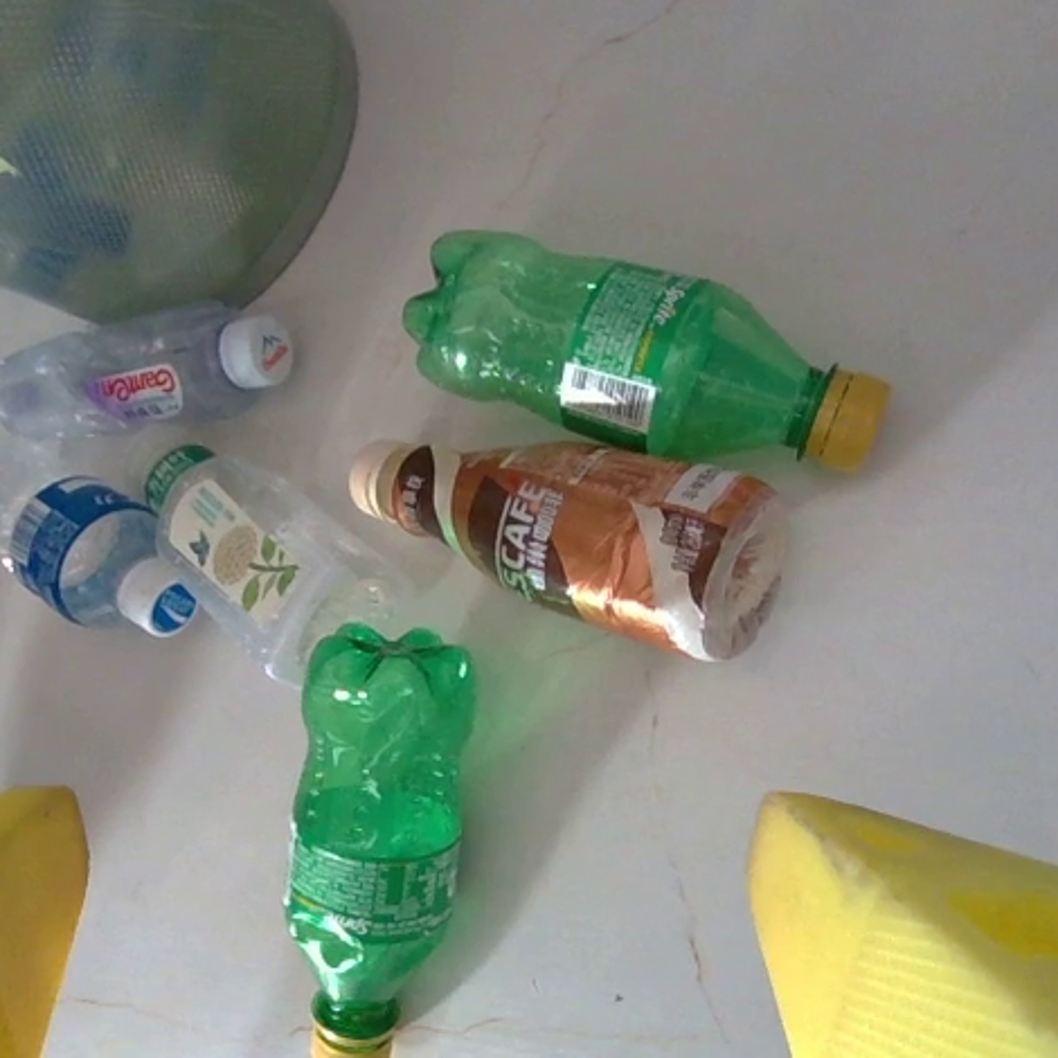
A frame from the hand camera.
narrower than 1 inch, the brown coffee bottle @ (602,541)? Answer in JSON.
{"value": false}
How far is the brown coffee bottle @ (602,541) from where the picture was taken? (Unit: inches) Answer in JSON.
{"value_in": 10.5}
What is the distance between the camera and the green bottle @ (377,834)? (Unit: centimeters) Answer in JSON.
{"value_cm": 29.5}
